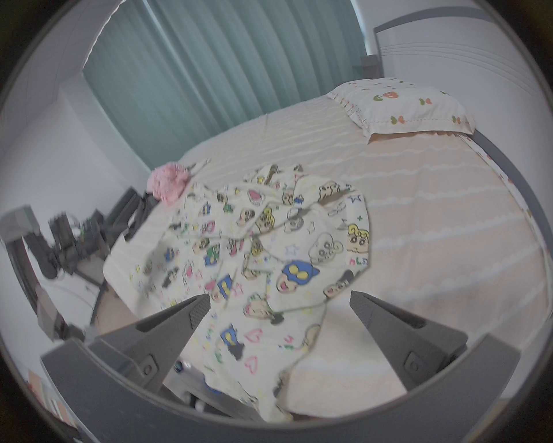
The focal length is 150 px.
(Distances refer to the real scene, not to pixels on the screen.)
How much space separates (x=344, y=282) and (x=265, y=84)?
161.5 centimetres

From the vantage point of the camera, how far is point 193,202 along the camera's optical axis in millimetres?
456

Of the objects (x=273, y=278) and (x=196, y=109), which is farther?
(x=196, y=109)

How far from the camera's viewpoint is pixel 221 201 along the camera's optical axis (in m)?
0.39

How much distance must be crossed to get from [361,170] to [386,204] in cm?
10.4

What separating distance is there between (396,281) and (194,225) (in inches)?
17.98

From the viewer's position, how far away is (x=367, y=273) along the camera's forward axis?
171 mm

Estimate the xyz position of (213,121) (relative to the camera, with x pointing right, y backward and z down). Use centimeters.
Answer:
(-70.0, -140.6, -111.3)

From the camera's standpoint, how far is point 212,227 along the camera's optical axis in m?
0.35

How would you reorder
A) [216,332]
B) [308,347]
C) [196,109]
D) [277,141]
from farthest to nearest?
[196,109]
[277,141]
[216,332]
[308,347]

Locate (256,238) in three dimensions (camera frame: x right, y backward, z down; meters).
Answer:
(-0.036, -0.277, 0.033)

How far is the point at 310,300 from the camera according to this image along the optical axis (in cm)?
16.2

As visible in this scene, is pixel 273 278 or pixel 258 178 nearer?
pixel 273 278

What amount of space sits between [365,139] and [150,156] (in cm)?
286.1

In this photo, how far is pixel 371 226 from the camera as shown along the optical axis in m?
0.21

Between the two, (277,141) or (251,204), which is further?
(277,141)

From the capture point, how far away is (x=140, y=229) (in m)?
0.63

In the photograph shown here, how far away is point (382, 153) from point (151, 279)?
2.257ft

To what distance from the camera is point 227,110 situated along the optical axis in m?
1.30

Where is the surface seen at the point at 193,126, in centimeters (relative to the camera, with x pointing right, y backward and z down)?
(-99.5, -145.5, -113.3)

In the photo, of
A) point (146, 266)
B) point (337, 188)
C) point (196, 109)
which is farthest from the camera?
point (196, 109)

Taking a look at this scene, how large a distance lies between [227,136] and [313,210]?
1.05 meters

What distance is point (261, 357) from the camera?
0.460ft
